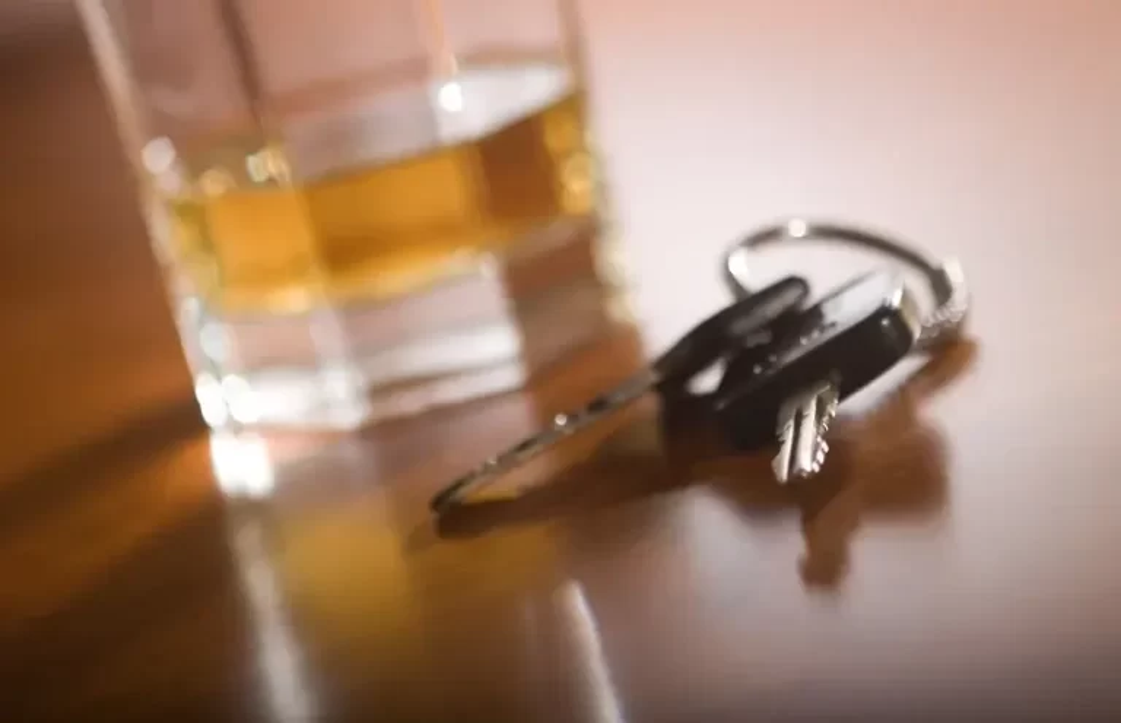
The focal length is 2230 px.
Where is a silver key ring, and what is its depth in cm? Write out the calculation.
Pixel: (905, 253)
Endpoints: (742, 238), (967, 300)
Size in the image = √((967 - 742)² + (300 - 238)²) = 233 px
Actual size ≈ 3.7 cm
Depth = focal length × actual size / size in the image = 2230 × 3.7 / 233 = 35.4 cm
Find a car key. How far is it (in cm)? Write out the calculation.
Pixel: (654, 376)
Endpoints: (429, 504), (809, 288)
Size in the image = √((809 - 429)² + (504 - 288)²) = 437 px
Actual size ≈ 6.5 cm
Depth = focal length × actual size / size in the image = 2230 × 6.5 / 437 = 33.2 cm
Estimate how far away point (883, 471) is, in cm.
30.7
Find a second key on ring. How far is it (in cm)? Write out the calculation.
Pixel: (818, 371)
Endpoints: (739, 447), (905, 285)
Size in the image = √((905 - 739)² + (447 - 285)²) = 232 px
Actual size ≈ 3.3 cm
Depth = focal length × actual size / size in the image = 2230 × 3.3 / 232 = 31.7 cm
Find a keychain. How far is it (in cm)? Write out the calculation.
Pixel: (777, 355)
Endpoints: (431, 504), (961, 276)
Size in the image = √((961 - 431)² + (504 - 276)²) = 577 px
Actual size ≈ 8.4 cm
Depth = focal length × actual size / size in the image = 2230 × 8.4 / 577 = 32.5 cm
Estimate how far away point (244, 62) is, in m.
0.425
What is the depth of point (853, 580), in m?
0.286
